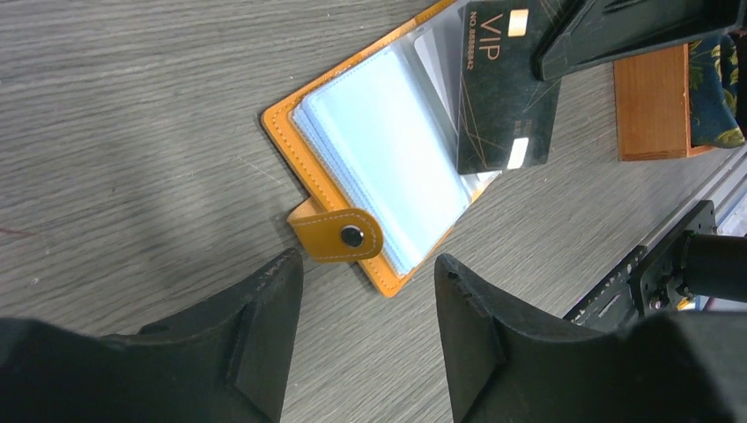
Find the depth of the black card @ (506, 98).
about 19.1 cm
Is the black card @ (506, 98) on the left or right of the gripper as seen in the photo?
right
What left-right shift would put the TCP in line with the open card holder @ (388, 150)?
1.0 cm right
Along the approach axis only, how far from the fingertips to the open card holder @ (388, 150)?
about 5.5 cm
